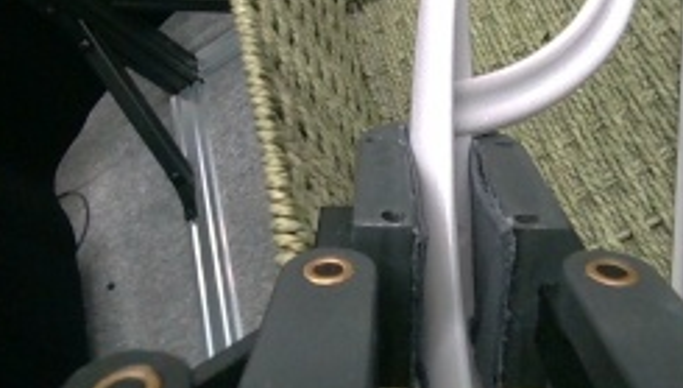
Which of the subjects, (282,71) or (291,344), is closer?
(291,344)

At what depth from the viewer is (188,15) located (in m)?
1.319

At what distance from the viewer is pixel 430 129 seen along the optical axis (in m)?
0.096

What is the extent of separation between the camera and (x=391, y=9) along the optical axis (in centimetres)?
32.2

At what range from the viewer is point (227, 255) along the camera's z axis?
3.758ft

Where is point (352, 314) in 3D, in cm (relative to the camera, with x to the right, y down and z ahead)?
(0.1, 1.3, 6.7)

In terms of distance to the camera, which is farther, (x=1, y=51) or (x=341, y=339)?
(x=1, y=51)

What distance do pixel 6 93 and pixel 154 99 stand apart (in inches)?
12.25

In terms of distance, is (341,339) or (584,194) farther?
(584,194)

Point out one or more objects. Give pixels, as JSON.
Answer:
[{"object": "held hanger", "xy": [439, 154]}]

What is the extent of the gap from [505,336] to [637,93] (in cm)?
19.6

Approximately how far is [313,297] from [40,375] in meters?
1.191

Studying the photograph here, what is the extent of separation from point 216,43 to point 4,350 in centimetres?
72.7

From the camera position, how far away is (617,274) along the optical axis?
0.073m

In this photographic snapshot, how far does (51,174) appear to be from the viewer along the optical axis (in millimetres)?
1337

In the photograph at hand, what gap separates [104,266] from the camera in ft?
4.233

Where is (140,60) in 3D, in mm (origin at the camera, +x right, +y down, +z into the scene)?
(-411, -276, 1247)

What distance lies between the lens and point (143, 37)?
1222 mm
